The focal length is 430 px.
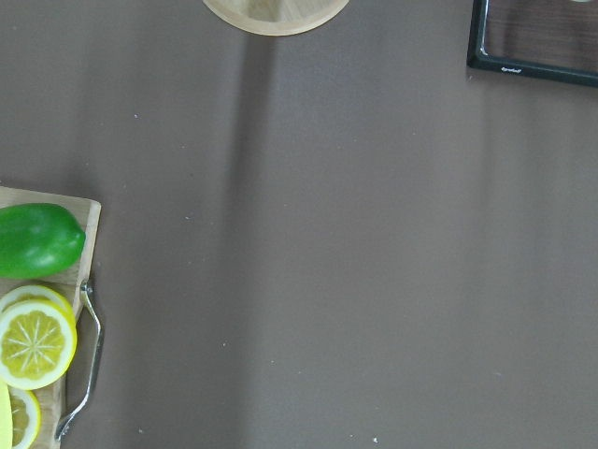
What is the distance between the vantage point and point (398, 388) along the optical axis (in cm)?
33.6

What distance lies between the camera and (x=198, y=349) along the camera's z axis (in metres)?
0.334

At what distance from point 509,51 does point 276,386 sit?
330 millimetres

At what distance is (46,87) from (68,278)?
0.157 m

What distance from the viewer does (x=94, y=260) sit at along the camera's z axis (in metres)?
0.338

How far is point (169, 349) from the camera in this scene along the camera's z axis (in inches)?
13.12

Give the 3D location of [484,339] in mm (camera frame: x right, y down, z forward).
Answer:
(146, 92, 342)

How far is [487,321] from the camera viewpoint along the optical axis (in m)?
0.343

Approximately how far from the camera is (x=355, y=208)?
347 mm

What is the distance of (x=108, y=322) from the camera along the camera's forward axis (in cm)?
33.3

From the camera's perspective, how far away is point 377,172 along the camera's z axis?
350mm

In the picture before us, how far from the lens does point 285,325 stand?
13.30 inches

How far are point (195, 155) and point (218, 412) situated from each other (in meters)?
0.200

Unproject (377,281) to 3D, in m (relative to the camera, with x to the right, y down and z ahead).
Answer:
(0.061, 0.046, 0.343)

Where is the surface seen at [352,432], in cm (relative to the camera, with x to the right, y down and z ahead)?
(4.0, 16.1, 33.2)

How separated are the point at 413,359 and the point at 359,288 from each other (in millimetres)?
69

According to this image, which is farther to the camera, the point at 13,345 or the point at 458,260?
the point at 458,260

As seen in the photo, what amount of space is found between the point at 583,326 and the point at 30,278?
417 millimetres

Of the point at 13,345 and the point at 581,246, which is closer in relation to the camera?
the point at 13,345

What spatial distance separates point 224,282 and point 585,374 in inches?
11.62
